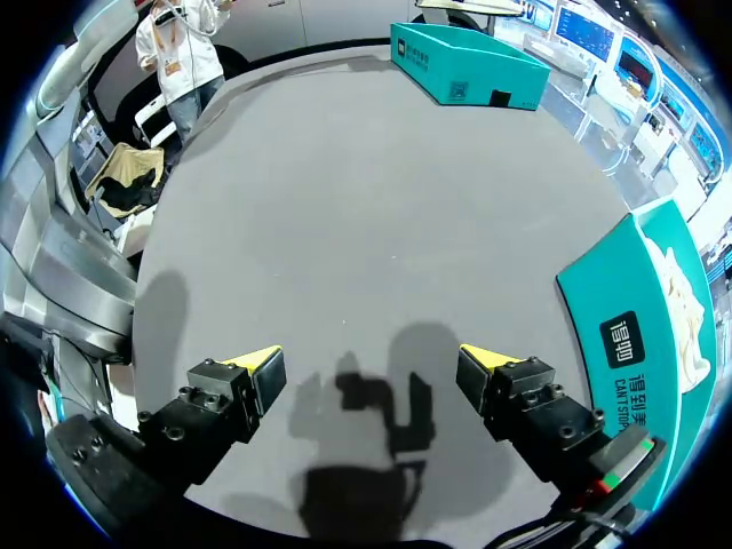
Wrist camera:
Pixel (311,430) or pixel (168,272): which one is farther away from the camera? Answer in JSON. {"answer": "pixel (168,272)"}
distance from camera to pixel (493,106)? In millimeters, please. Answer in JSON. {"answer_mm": 421}
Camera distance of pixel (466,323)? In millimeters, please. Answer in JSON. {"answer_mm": 229}
